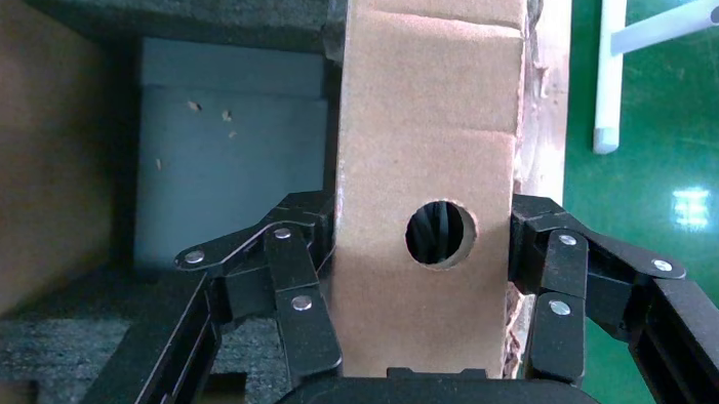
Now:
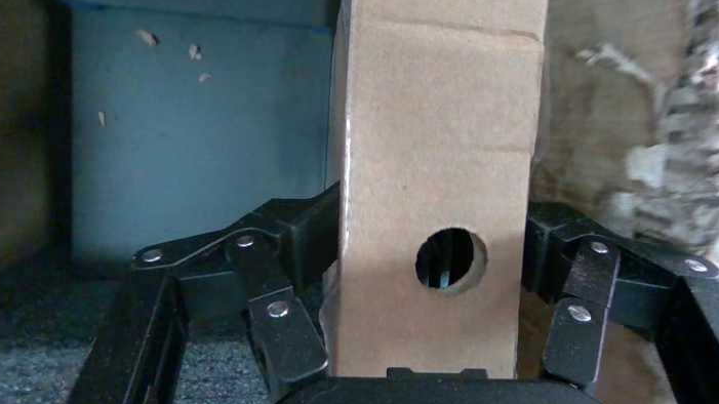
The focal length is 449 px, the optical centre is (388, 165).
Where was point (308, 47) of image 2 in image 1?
[309, 112]
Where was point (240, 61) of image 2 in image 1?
[259, 122]
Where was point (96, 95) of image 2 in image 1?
[156, 148]
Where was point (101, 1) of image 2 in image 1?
[163, 82]
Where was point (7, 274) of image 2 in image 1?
[88, 276]
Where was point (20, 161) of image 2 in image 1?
[101, 195]
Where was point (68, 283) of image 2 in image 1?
[129, 284]
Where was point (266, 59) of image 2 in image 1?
[278, 121]
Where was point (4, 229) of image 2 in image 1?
[88, 243]
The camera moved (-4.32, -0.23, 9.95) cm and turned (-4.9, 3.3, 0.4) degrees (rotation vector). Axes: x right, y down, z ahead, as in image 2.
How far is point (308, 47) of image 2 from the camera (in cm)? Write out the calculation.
Match in image 1: (309, 112)
Lens distortion: small
Corrected for the turn = (309, 112) rotated by (4.9, -3.3, -0.4) degrees = (280, 72)
Shift in x = 280 - 308 = -28 px
Pixels from centre = 280 - 388 = -108 px
Depth = (focal length * move right - pixels from centre * move ahead) / shift = (449 * (-4.32) - (-108) * 9.95) / (-28) = (-1939.68 - (-1074.6)) / (-28) = -865.08 / (-28) = 30.9 cm
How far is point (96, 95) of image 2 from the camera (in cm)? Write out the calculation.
Match in image 1: (156, 148)
Lens distortion: small
Corrected for the turn = (156, 148) rotated by (4.9, -3.3, -0.4) degrees = (120, 110)
Shift in x = 120 - 96 = 24 px
Pixels from centre = 120 - 388 = -268 px
Depth = (focal length * move right - pixels from centre * move ahead) / shift = (449 * (-4.32) - (-268) * 9.95) / 24 = (-1939.68 - (-2666.6)) / 24 = 726.92 / 24 = 30.3 cm
